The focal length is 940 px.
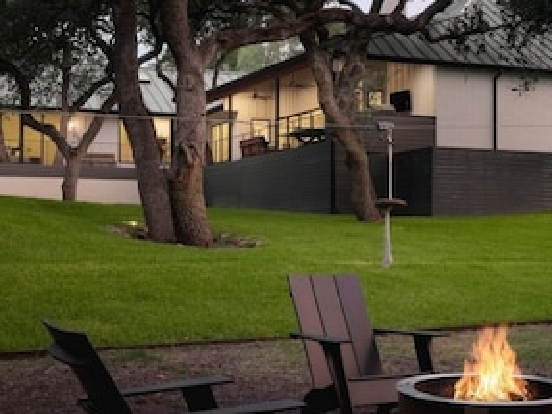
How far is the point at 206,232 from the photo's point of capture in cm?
1721

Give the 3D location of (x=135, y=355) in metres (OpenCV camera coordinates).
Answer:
(-1.34, 1.42, 9.10)

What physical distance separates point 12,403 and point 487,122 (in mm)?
25396

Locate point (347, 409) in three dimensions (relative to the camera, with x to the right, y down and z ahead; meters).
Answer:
(0.45, 1.26, 5.85)

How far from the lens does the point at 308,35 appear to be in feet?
75.4

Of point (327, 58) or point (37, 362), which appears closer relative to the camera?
point (37, 362)

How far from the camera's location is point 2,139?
35.2 meters

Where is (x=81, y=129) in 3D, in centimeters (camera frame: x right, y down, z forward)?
(-794, -315, 3906)

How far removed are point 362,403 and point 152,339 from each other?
14.0 feet

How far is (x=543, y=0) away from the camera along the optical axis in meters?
21.4

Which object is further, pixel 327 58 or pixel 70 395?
pixel 327 58

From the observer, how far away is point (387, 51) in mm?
28860

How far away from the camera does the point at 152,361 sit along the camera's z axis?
880 centimetres

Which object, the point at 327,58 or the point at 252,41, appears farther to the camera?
the point at 327,58

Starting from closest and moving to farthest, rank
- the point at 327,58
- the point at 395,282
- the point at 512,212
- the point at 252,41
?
the point at 395,282 < the point at 252,41 < the point at 327,58 < the point at 512,212

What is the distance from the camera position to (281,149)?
32.2 meters

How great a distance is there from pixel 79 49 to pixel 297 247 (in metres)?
15.2

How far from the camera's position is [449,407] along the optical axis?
4.73 m

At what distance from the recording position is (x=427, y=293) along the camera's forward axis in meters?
12.6

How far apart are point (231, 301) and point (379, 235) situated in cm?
908

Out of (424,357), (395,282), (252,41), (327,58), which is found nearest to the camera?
(424,357)

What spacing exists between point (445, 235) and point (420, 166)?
7185 millimetres

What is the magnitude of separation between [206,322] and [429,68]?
20.7m
